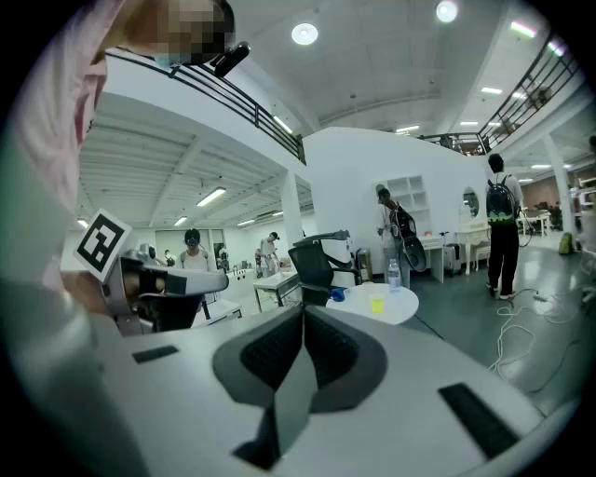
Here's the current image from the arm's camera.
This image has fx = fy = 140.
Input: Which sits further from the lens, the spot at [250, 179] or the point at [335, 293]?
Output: spot at [250, 179]
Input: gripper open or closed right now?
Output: It looks closed, with the two dark fingers meeting or nearly meeting in the middle.
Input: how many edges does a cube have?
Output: A cube has 12 edges.
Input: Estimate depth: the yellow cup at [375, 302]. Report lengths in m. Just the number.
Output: 0.56
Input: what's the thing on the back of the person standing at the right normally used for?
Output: Carrying personal belongings
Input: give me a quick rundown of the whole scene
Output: It's a fisheye view of a large, bright indoor space with white walls, a dark glossy floor and a railed upper level. Several people are standing around, and there are tables, an office chair and loose cables on the floor. The gripper fills the bottom of the frame, and someone in a pink top is close by on the left.
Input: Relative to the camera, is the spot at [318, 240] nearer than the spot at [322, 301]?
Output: no
